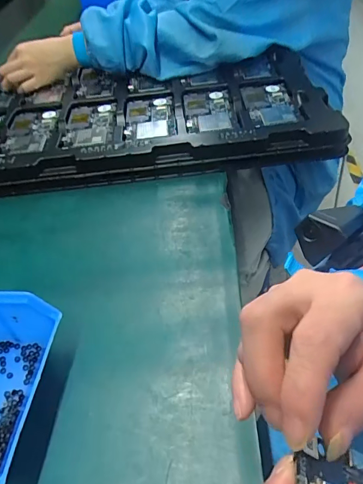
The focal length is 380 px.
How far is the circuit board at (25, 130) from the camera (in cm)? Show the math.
Edge pixels: (2, 152), (58, 110)
Physical size ≈ 9.7 cm
Size in the image = √((58 - 2)² + (152 - 110)²) = 70 px
Distance = focal length · physical size / size in the image = 380 · 9.7 / 70 = 52.7 cm
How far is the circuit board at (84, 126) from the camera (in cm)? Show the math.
Edge pixels: (66, 125), (115, 125)
Physical size ≈ 6.8 cm
Size in the image = 115 - 66 = 49 px
Distance = focal length · physical size / size in the image = 380 · 6.8 / 49 = 52.7 cm
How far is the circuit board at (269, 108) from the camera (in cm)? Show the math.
Edge pixels: (245, 108), (291, 101)
Physical size ≈ 6.5 cm
Size in the image = √((291 - 245)² + (108 - 101)²) = 47 px
Distance = focal length · physical size / size in the image = 380 · 6.5 / 47 = 52.6 cm
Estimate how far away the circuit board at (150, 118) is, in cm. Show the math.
Edge pixels: (125, 120), (175, 120)
Physical size ≈ 7.0 cm
Size in the image = 175 - 125 = 50 px
Distance = focal length · physical size / size in the image = 380 · 7.0 / 50 = 53.2 cm
